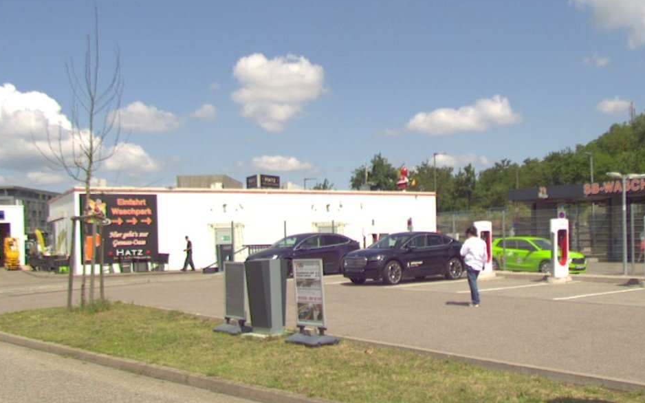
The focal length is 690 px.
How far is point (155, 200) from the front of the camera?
124 ft

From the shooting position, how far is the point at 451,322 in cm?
1227

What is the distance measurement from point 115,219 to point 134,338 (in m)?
26.7

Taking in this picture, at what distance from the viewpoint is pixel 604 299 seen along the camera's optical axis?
15.3 metres

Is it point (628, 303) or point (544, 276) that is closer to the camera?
point (628, 303)

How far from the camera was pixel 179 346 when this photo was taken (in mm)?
10182

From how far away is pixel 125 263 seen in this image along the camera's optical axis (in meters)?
37.0

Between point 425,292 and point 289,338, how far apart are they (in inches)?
358

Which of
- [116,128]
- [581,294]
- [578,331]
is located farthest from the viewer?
[581,294]

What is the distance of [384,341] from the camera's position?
10.1 meters

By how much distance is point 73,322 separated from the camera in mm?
13719

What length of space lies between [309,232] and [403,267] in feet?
70.3

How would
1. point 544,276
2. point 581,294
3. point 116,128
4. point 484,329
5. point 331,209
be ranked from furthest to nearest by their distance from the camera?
1. point 331,209
2. point 544,276
3. point 581,294
4. point 116,128
5. point 484,329

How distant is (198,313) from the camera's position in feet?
51.9

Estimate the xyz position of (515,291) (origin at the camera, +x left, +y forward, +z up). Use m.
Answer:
(-5.23, 18.23, -2.38)

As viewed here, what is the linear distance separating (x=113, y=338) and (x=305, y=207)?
30848mm

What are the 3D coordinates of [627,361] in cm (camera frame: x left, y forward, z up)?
(-368, 801, -187)

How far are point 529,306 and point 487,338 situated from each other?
472 cm

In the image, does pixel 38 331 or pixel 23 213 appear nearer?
pixel 38 331

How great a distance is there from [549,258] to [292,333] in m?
16.1

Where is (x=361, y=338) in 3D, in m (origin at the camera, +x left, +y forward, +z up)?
(-0.60, 10.53, -2.06)

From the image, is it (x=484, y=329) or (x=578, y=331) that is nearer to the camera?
(x=578, y=331)

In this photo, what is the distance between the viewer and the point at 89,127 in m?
14.4
